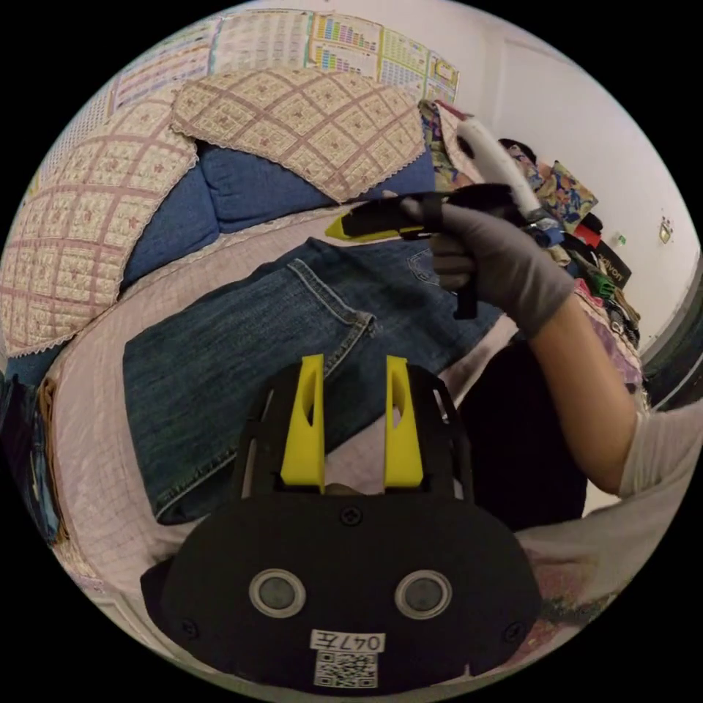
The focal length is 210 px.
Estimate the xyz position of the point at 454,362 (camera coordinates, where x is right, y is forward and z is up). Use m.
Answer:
(0.248, 0.468, -0.013)

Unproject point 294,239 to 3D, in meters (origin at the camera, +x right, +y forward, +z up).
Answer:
(-0.228, 0.699, 0.452)

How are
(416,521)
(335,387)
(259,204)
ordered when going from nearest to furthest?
1. (416,521)
2. (335,387)
3. (259,204)

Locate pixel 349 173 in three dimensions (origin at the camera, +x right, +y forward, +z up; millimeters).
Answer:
(-17, 786, 916)

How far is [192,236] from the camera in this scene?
0.60m

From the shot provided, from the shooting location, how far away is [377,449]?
344mm

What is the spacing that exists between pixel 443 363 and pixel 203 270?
811 mm

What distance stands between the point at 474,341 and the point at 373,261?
0.37m

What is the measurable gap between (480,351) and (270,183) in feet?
3.37

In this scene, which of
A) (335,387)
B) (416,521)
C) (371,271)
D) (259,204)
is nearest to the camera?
(416,521)

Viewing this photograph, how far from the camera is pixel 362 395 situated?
384 millimetres

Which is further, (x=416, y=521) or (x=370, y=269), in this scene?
(x=370, y=269)

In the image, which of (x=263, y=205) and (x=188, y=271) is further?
(x=263, y=205)

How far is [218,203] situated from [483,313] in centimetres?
113.1

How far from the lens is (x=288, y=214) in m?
0.82

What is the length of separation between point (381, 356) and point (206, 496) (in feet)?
1.43

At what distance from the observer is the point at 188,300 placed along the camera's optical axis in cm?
49.3

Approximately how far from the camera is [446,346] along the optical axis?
0.48 m

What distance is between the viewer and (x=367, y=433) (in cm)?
35.5

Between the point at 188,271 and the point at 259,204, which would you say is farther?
the point at 259,204

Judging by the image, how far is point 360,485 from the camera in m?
0.31

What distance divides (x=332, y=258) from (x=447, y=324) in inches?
15.19

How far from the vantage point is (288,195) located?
737 millimetres
